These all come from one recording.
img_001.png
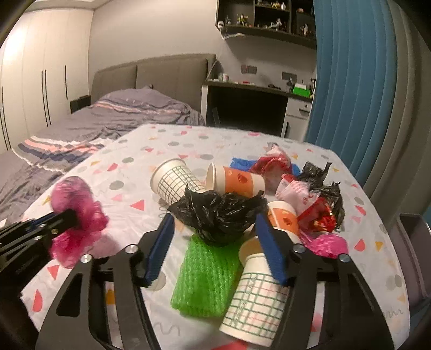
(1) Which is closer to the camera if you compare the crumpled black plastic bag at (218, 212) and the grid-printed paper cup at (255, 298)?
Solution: the grid-printed paper cup
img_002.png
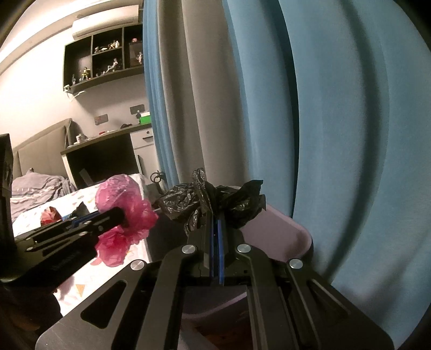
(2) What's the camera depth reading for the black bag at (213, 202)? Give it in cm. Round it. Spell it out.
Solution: twelve centimetres
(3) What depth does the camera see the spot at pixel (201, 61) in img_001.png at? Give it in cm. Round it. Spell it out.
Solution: one hundred forty-five centimetres
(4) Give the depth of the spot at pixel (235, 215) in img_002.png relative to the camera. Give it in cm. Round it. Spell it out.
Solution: thirteen centimetres
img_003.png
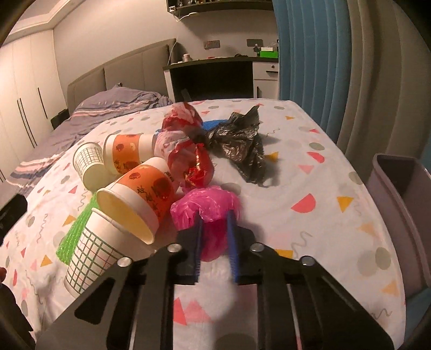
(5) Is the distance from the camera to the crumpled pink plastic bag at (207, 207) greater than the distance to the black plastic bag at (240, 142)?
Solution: no
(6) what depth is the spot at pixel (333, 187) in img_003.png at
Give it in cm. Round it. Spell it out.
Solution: nineteen centimetres
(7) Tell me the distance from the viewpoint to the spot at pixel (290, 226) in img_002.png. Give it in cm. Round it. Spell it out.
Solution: twenty-six centimetres
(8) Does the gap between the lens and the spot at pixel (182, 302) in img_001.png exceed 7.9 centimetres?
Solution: yes
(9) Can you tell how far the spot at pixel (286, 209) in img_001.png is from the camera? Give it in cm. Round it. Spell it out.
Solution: nineteen centimetres
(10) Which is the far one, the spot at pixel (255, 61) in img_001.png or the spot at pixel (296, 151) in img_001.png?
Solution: the spot at pixel (255, 61) in img_001.png
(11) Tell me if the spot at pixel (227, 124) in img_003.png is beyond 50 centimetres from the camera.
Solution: no
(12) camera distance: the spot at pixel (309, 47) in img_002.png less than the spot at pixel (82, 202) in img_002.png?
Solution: yes
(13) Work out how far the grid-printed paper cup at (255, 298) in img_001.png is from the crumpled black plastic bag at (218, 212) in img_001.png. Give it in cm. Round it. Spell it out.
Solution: eight centimetres
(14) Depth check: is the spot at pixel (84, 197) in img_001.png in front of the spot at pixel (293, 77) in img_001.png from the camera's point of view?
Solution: yes
